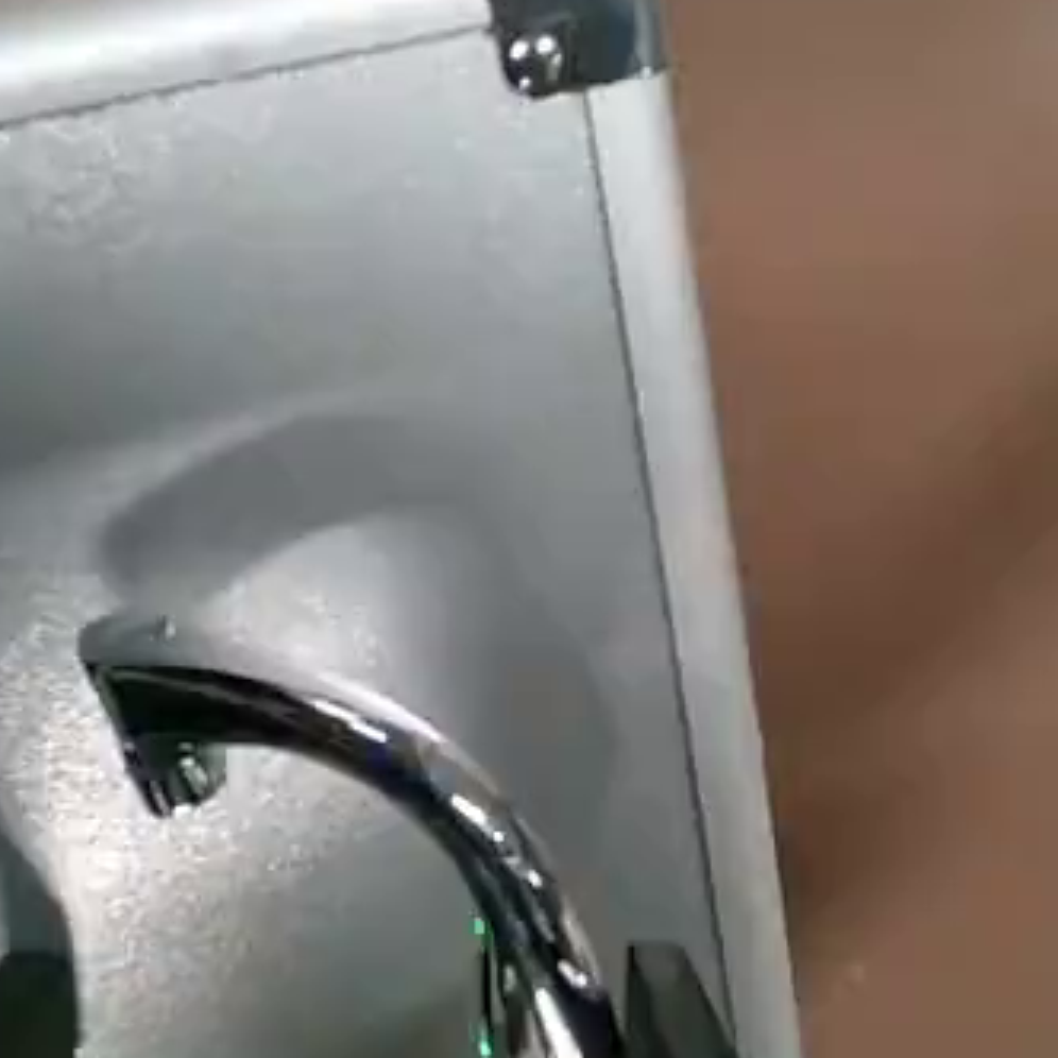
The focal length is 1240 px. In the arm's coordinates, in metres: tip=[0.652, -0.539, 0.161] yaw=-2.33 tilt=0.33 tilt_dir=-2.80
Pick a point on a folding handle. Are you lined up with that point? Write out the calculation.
Folding handle: pixel (438, 804)
Spot straight below the gripper: (337, 965)
Offset right in the image ≈ 0.008 m
Offset up in the image ≈ 0.031 m
Image right, in the arm's axes = (cos(yaw), sin(yaw)) = (cos(-2.33), sin(-2.33)) = (-0.688, -0.725)
Image up, in the arm's axes = (-sin(yaw), cos(yaw)) = (0.725, -0.688)
Move = offset right × image right + offset up × image up = 0.008 × (-0.688, -0.725) + 0.031 × (0.725, -0.688) = (0.017, -0.027) m
New position = tip + move = (0.652, -0.539) + (0.017, -0.027) = (0.669, -0.566) m
Length of the move = √(0.017² + (-0.027)²) = 0.032 m
Lined up (within 0.02 m)? 0.032 ≥ 0.02, so no
